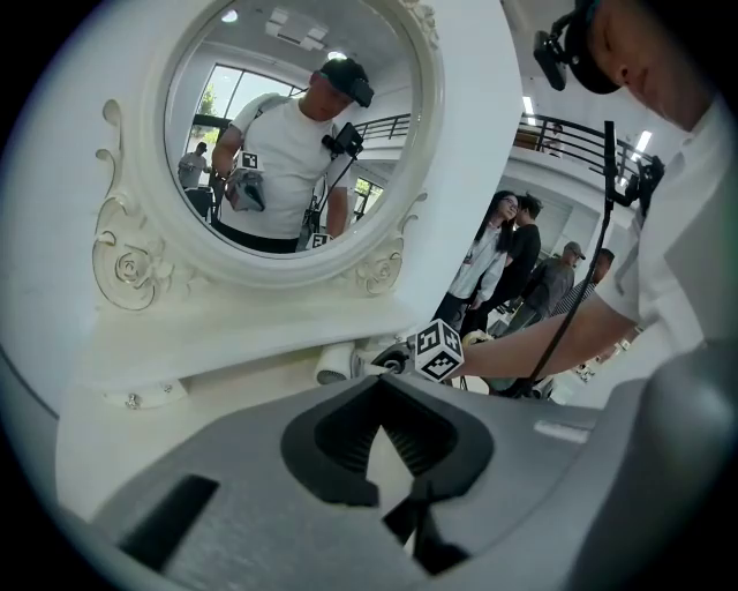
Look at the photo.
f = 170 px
[request] What's the distance to the hair dryer at x=337, y=364 from the camera position? No need to be exact. Say it as you would aloud.
[reply] Twelve inches
[request] Order point x=262, y=292 and point x=399, y=201 by distance to the camera: which is closest?
[reply] Point x=262, y=292
[request] From this vantage point, how far off is point x=366, y=358? No need to be exact. Say it as you would aloud.
[reply] Seventeen inches
[request] Which of point x=298, y=323 or point x=461, y=218 is the shorter distance from the camera?
[reply] Point x=298, y=323
[request] how far the hair dryer at x=337, y=364 from point x=262, y=292
No need to be exact. Say it as you would aloud.
[reply] Eight inches
